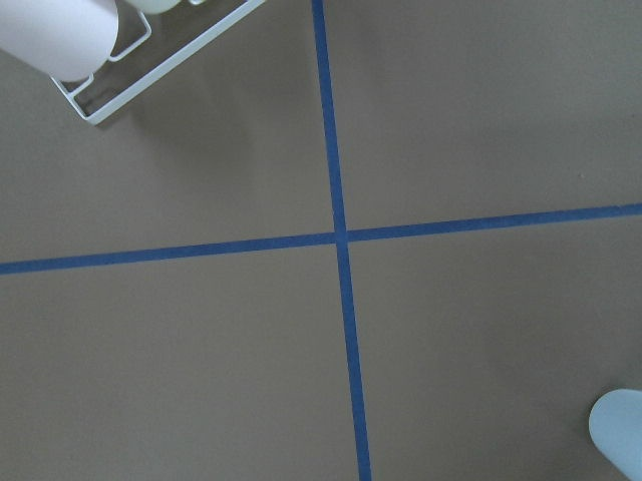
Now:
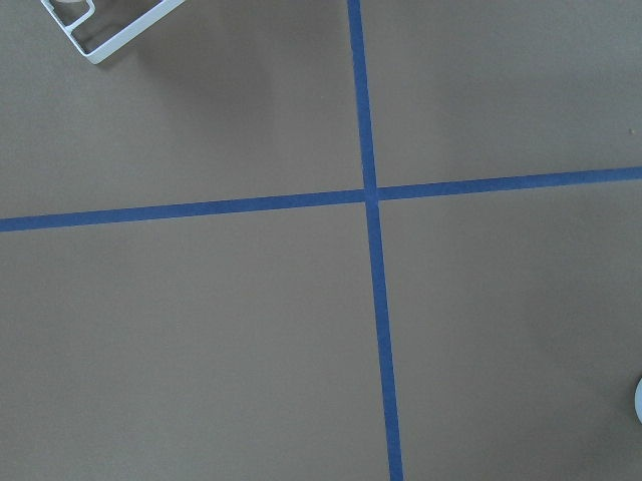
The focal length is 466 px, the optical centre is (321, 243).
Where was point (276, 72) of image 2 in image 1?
[255, 129]
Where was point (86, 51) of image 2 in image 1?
[87, 114]
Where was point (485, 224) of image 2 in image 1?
[445, 263]
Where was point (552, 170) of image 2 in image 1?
[506, 212]
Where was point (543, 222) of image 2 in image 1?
[498, 260]
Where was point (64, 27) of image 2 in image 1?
[67, 94]
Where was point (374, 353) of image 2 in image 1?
[346, 382]
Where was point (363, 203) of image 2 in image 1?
[334, 245]
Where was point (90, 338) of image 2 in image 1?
[88, 370]
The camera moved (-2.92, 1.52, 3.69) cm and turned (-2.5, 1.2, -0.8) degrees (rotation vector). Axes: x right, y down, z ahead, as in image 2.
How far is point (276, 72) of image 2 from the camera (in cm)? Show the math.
In image 1: (255, 129)
Lens distortion: small
Without the rotation = (255, 129) rotated by (2.5, -1.2, 0.8) degrees = (246, 106)
Parallax in y = 106 - 72 = 34 px
Pixels from centre = 106 - 243 = -137 px
Depth = (focal length * move down - pixels from centre * move ahead) / parallax = (466 * 1.52 - (-137) * 3.69) / 34 = (708.32 - (-505.53)) / 34 = 1213.85 / 34 = 35.7 cm
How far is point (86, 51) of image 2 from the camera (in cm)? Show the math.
In image 1: (87, 114)
Lens distortion: small
Without the rotation = (87, 114) rotated by (2.5, -1.2, 0.8) degrees = (73, 87)
Parallax in y = 87 - 51 = 36 px
Pixels from centre = 87 - 243 = -156 px
Depth = (focal length * move down - pixels from centre * move ahead) / parallax = (466 * 1.52 - (-156) * 3.69) / 36 = (708.32 - (-575.64)) / 36 = 1283.96 / 36 = 35.7 cm
